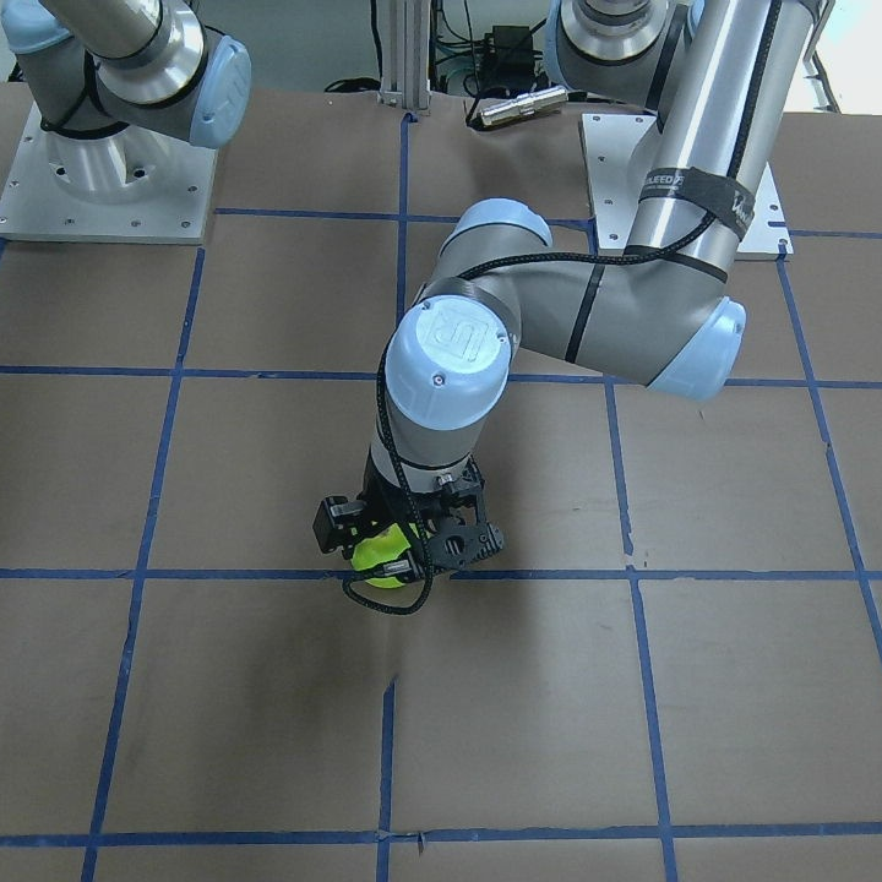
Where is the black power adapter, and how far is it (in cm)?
(512, 44), 224.9 cm
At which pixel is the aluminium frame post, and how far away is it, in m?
(403, 25), 1.092 m
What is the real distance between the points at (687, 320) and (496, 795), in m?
0.447
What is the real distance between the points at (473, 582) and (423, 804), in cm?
21.1
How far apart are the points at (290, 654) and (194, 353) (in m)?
0.376
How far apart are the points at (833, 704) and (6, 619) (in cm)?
78.7
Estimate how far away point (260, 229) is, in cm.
107.1
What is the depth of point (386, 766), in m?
0.764
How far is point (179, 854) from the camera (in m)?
0.719
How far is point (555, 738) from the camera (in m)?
0.779
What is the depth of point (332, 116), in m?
1.171
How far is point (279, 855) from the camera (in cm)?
72.1
